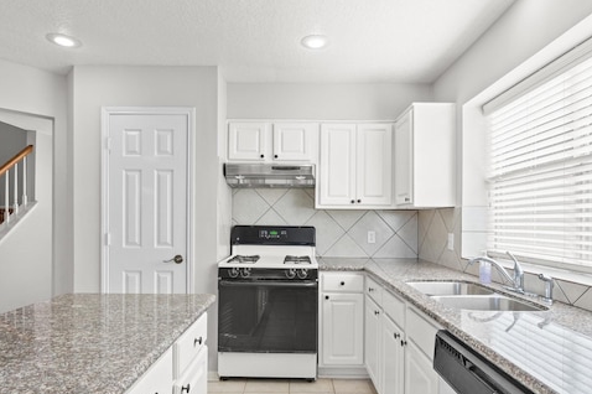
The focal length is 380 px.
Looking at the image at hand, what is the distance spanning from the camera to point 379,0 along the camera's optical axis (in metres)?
2.11

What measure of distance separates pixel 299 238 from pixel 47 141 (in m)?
3.60

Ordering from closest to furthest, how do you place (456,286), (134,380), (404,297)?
(134,380), (404,297), (456,286)

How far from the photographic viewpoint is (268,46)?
105 inches

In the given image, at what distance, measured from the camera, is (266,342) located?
280 cm

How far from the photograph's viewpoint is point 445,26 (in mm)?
2367

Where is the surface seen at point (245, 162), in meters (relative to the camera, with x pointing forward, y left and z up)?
(3.23, 0.42, 0.28)

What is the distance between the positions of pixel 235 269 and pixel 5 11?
210 cm

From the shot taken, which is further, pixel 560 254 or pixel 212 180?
pixel 212 180

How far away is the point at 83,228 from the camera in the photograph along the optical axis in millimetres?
2988

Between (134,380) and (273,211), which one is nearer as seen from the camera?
(134,380)

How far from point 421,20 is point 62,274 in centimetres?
322

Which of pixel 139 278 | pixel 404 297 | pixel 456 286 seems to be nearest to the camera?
pixel 404 297

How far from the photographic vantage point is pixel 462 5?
2.13m

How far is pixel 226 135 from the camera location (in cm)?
325

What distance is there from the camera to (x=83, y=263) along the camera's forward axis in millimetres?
2976

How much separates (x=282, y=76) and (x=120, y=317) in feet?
7.90

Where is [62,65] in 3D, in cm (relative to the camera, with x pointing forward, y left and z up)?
(302, 181, 101)

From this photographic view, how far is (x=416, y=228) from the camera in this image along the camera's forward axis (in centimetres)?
350

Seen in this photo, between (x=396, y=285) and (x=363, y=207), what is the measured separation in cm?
124

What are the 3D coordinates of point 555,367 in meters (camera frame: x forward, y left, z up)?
(0.92, -0.64, -0.42)

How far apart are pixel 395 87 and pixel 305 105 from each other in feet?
2.62

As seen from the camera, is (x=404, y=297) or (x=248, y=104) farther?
(x=248, y=104)
